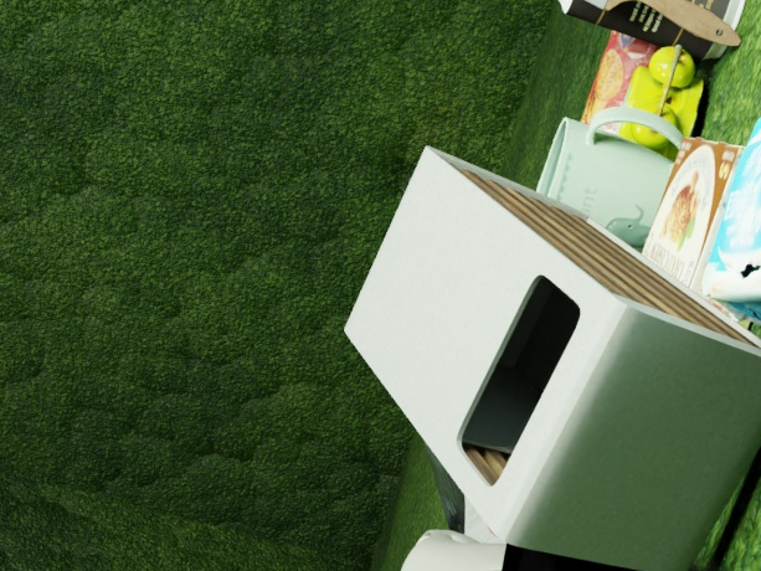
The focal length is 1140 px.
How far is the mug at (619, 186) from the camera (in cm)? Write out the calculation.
Edge pixels: (638, 109), (595, 222)
Real size ≈ 8.7 cm
Apparent size = sqrt((638 - 595)^2 + (222 - 109)^2) = 121 px
Distance from the camera = focal length * real size / apparent size = 1140 * 8.7 / 121 = 82.0 cm
